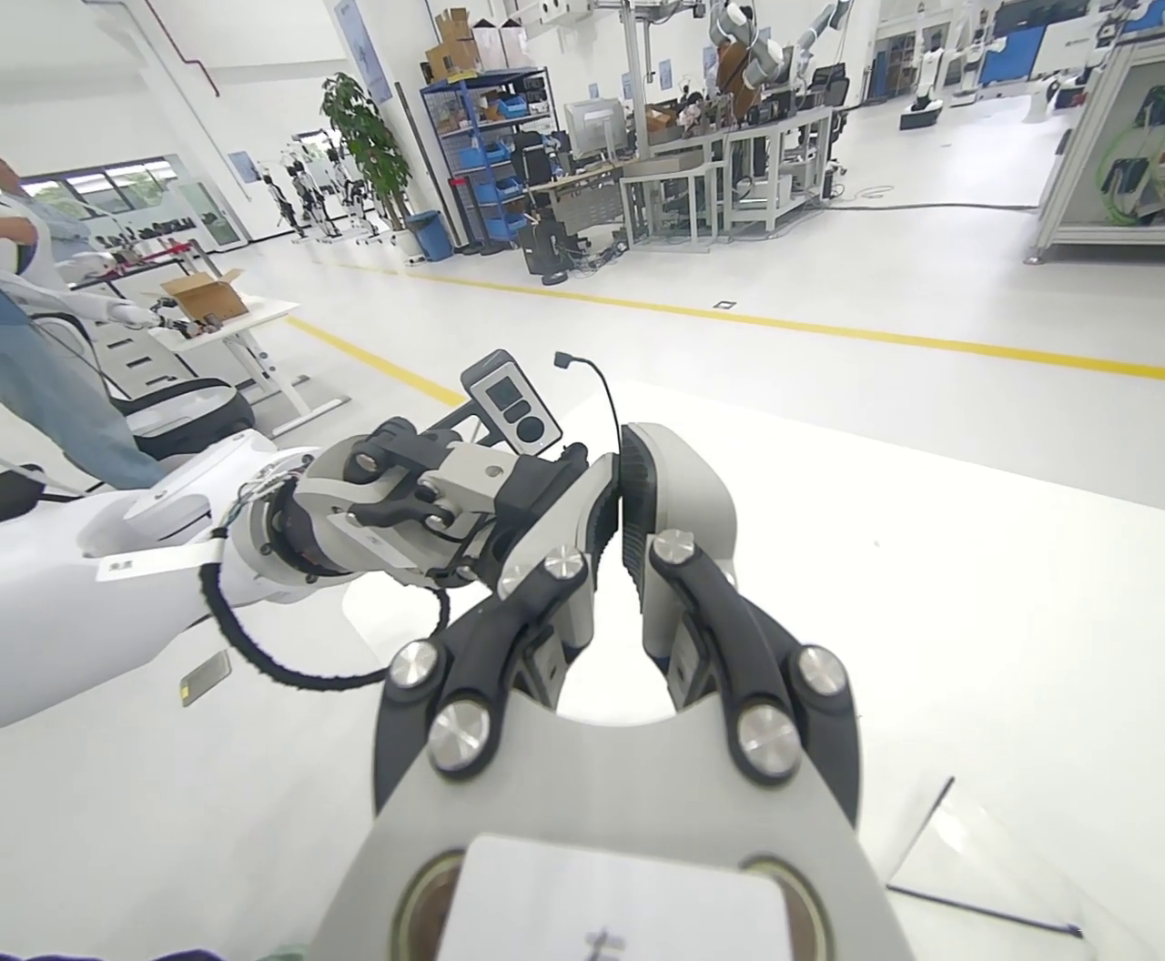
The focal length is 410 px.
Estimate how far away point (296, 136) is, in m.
5.594
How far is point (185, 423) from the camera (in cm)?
206.7
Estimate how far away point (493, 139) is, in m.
4.381
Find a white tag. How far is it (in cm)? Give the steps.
Pixel: (528, 899)
Opposite edges: (454, 898), (782, 898)
Apparent size = 782 - 454 = 328 px
Physical size ~ 3.5 cm
Distance = focal length * physical size / apparent size = 410 * 3.5 / 328 = 4.4 cm
